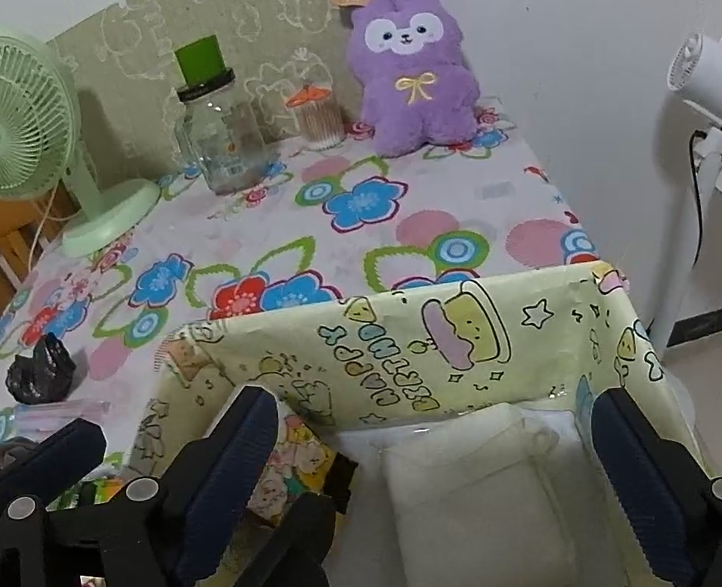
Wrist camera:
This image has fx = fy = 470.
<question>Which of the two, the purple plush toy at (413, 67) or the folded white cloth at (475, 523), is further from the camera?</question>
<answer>The purple plush toy, by depth.</answer>
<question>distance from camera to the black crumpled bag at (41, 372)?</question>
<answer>That's 33.7 centimetres.</answer>
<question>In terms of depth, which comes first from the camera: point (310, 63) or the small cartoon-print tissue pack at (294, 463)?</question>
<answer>The small cartoon-print tissue pack at (294, 463) is in front.</answer>
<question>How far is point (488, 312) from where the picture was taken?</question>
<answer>18.4 centimetres from the camera.</answer>
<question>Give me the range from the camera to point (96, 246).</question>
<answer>Around 55.1 centimetres.</answer>
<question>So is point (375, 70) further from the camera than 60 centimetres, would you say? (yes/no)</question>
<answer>No.</answer>
